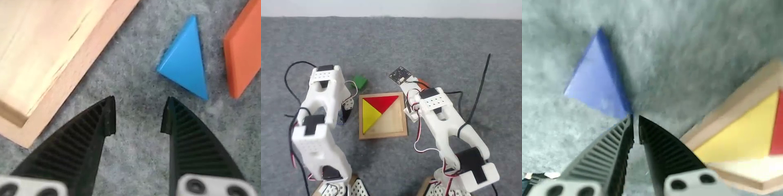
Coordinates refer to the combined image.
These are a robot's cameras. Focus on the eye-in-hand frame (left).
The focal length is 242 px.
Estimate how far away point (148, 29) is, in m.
0.131
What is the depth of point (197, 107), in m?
0.145
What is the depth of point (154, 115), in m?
0.144
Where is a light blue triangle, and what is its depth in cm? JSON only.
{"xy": [186, 59], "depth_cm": 12.8}
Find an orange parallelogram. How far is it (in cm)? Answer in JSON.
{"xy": [258, 29], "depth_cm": 12.5}
